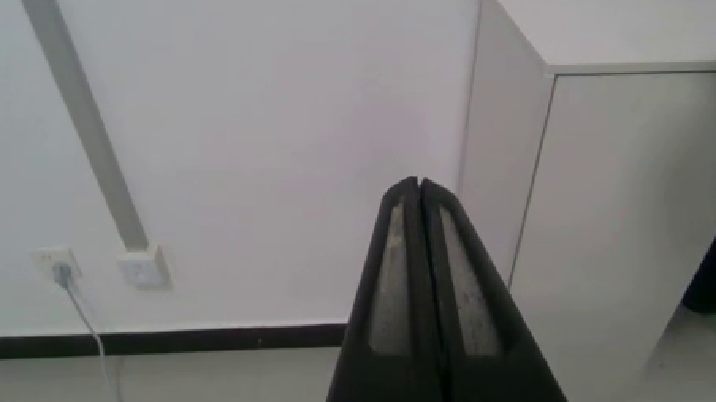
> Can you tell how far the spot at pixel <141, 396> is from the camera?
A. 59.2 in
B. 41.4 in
B.
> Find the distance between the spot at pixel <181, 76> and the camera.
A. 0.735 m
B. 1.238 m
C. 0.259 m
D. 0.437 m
A.
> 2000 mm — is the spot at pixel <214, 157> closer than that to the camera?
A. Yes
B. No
A.
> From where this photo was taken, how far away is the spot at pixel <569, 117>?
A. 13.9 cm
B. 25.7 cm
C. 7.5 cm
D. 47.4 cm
D.
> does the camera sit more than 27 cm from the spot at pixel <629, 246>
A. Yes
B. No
A.
